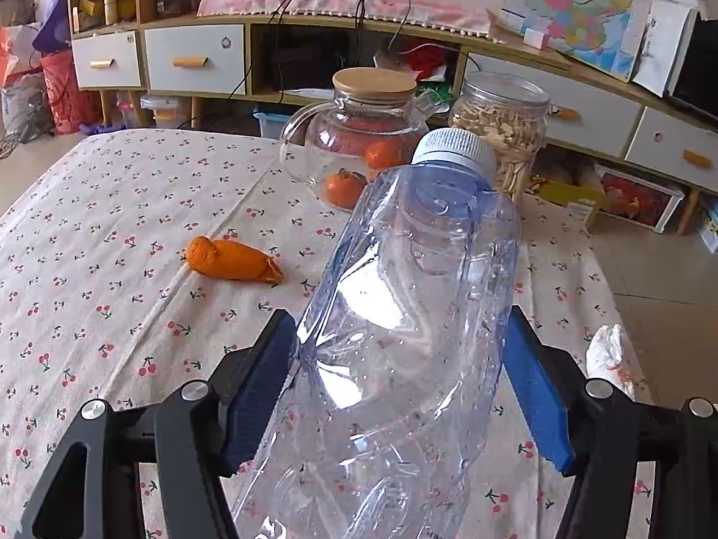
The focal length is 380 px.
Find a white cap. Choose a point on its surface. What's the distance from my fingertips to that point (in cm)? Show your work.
Where the fingertips would meet: pixel (397, 319), depth ≈ 13.1 cm
White cap: pixel (457, 146), depth ≈ 12.6 cm
Ahead = object depth - fingertip depth = 12.6 - 13.1 = -0.5 cm
Right of the fingertips ≈ 2.1 cm
Down from the fingertips ≈ -6.0 cm
Total distance = √(ahead² + right² + down²) = √((-0.5)² + 2.1² + (-6.0)²) = 6.4 cm
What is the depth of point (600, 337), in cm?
27.4
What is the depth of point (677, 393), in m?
0.564
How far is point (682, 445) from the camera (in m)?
0.050
